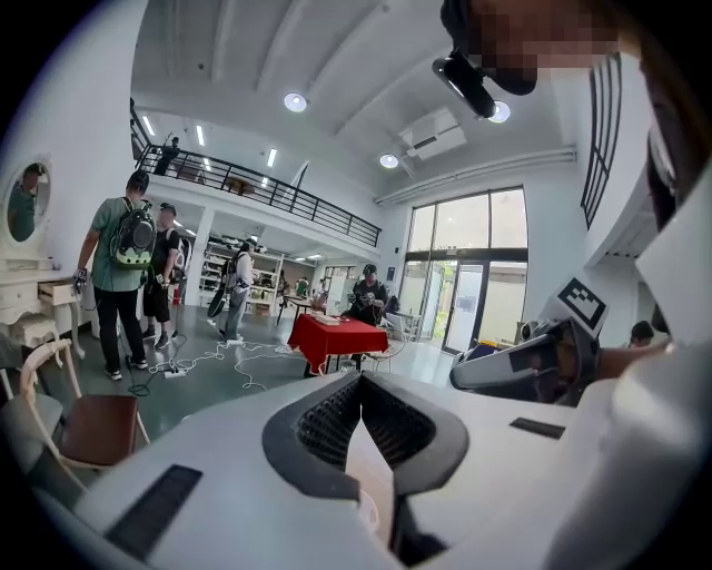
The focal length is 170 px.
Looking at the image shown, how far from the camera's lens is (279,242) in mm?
5663

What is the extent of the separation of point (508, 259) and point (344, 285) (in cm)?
554.9

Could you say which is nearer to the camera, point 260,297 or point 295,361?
point 295,361

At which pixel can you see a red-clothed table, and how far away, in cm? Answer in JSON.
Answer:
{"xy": [330, 333], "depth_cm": 133.0}

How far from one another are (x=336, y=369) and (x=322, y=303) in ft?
3.033

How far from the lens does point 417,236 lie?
17.176 feet

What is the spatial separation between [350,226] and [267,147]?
422.1 cm

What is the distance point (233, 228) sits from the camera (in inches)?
175.96

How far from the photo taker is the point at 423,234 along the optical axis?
5.078 meters

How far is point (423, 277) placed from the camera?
488.1cm

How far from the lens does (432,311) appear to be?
470.9cm

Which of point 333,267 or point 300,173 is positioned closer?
point 300,173

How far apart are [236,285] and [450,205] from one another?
5694mm

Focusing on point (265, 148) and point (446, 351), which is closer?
point (446, 351)

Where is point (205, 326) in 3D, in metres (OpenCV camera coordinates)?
(-2.647, 0.671, 2.275)

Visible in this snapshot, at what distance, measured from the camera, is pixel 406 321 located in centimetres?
471.0

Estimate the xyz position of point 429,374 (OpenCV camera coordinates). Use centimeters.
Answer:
(121.9, 148.2, 256.3)

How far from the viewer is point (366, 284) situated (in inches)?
94.46
